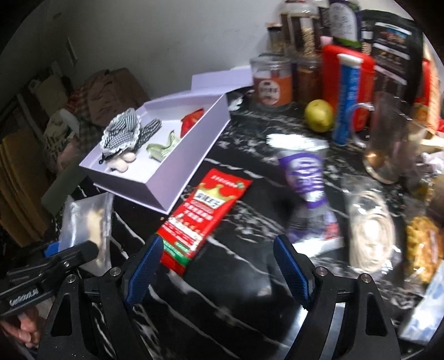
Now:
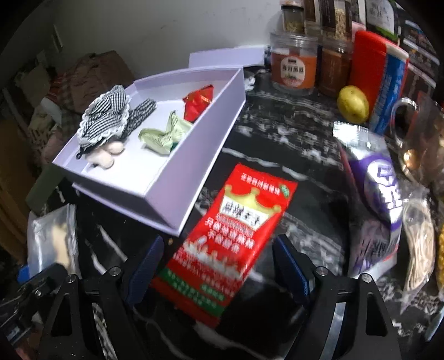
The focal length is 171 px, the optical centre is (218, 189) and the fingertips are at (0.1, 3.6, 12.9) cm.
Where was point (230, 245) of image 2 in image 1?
[197, 218]
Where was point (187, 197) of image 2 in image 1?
[175, 190]
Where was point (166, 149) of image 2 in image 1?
[165, 158]
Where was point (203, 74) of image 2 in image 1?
[196, 99]
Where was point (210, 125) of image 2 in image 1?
[195, 140]
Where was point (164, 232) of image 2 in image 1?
[159, 213]
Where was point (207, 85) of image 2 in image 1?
[199, 108]
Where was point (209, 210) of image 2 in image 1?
[188, 198]
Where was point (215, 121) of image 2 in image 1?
[199, 137]
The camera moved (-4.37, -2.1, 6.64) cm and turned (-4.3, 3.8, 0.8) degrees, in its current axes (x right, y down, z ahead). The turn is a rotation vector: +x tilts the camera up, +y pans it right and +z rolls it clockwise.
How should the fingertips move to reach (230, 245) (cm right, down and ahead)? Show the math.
Match in image 1: (197, 218)
Lens distortion: small
With the camera's turn undone = (197, 218) rotated by (4.3, -3.8, -0.8) degrees = (186, 206)
Parallax in x = 186 − 230 = -44 px
Pixels from centre = 186 − 218 = -32 px
Depth = (focal length × move right − pixels from centre × move ahead) / parallax = (171 × (-4.37) − (-32) × 6.64) / (-44) = (-747.27 − (-212.48)) / (-44) = -534.79 / (-44) = 12.2 cm
Right of the camera ≈ 0.9 cm
Down from the camera ≈ 4.2 cm
From the fingertips = (right, down, depth) − fingertips = (0.9, 4.2, 12.2) − (0.1, 3.6, 12.9) = (0.8, 0.6, -0.7) cm
If I closed now, would that point be between the fingertips? yes
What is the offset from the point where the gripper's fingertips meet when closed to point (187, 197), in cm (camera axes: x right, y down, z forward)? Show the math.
Match in image 1: (175, 190)
Lens distortion: too large to triangulate
Depth ≈ 14.2 cm
Right of the camera = (x − centre x) × depth / focal length = (187 − 218) × 14.2 / 171 = -2.6 cm
Down from the camera = (y − centre y) × depth / focal length = (197 − 189) × 14.2 / 171 = 0.7 cm
From the fingertips = (right, down, depth) − fingertips = (-2.6, 0.7, 14.2) − (0.1, 3.6, 12.9) = (-2.7, -2.9, 1.3) cm
If I closed now, would that point be between the fingertips? no
